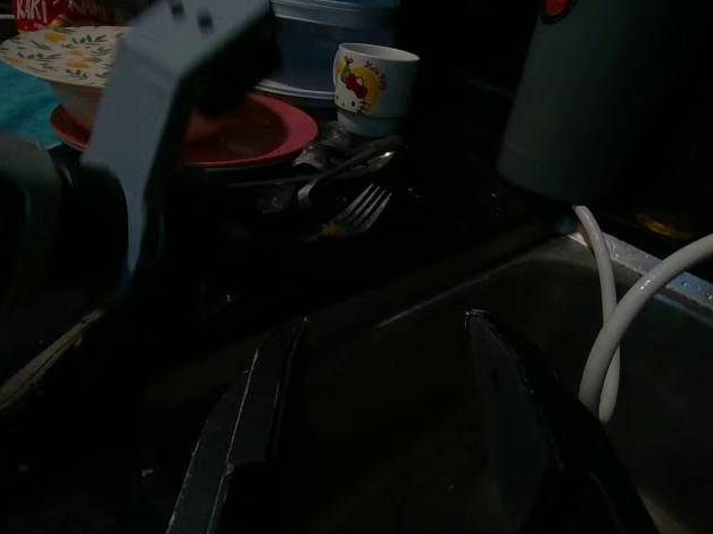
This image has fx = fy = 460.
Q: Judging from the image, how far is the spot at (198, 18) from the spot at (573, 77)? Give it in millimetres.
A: 304 mm
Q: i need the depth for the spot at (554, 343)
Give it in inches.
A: 15.5 in
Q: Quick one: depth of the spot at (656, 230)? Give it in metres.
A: 0.380 m
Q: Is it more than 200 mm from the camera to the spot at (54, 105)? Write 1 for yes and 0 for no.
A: 1
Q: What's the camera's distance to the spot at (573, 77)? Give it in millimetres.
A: 351 mm
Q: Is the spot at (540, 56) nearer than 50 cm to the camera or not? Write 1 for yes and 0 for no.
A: 1
